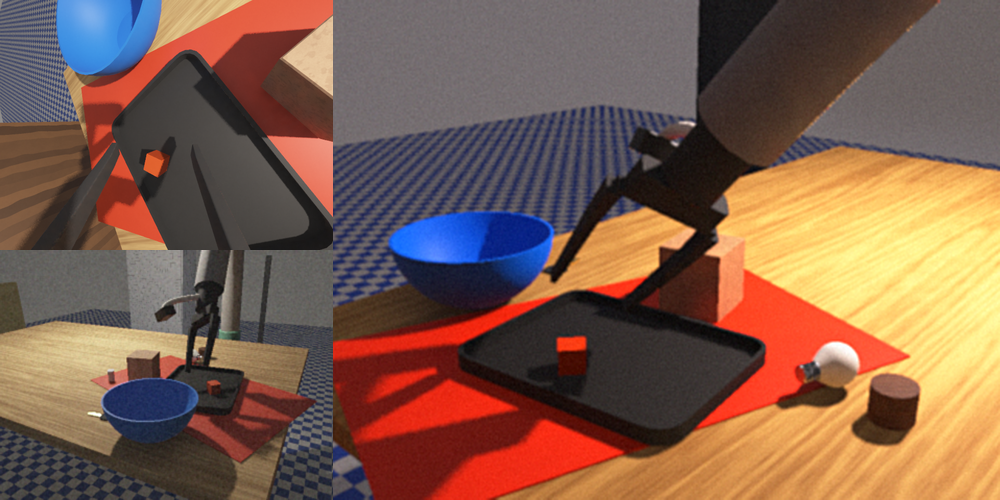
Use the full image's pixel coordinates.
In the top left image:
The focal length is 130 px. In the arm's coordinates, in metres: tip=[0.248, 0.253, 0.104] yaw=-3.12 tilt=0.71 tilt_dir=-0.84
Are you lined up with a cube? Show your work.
Cube: at (156, 163)
Going straight down, the gripper lands at: (178, 140)
Error right in the image ≈ -0.019 m
Error up in the image ≈ -0.029 m
Image right, in the arm's axes = (cos(yaw), sin(yaw)) = (cos(-3.12), sin(-3.12)) = (-1.000, -0.022)
Image up, in the arm's axes = (-sin(yaw), cos(yaw)) = (0.022, -1.000)
Move = error right × image right + error up × image up = -0.019 × (-1.000, -0.022) + (-0.029) × (0.022, -1.000) = (0.018, 0.029) m
New position = tip + move = (0.248, 0.253) + (0.018, 0.029) = (0.266, 0.282) m
Distance to move = √(0.018² + 0.029²) = 0.034 m
Lined up (within 0.02 m)? 0.034 ≥ 0.02, so no
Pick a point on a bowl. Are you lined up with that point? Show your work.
Bowl: at (105, 33)
Going straight down, the gripper lands at: (178, 140)
Error right in the image ≈ -0.140 m
Error up in the image ≈ 0.179 m
Image right, in the arm's axes = (cos(yaw), sin(yaw)) = (cos(-3.12), sin(-3.12)) = (-1.000, -0.022)
Image up, in the arm's axes = (-sin(yaw), cos(yaw)) = (0.022, -1.000)
Move = error right × image right + error up × image up = -0.140 × (-1.000, -0.022) + 0.179 × (0.022, -1.000) = (0.144, -0.176) m
New position = tip + move = (0.248, 0.253) + (0.144, -0.176) = (0.392, 0.077) m
Distance to move = √(0.144² + (-0.176)²) = 0.227 m
Lined up (within 0.02 m)? 0.227 ≥ 0.02, so no
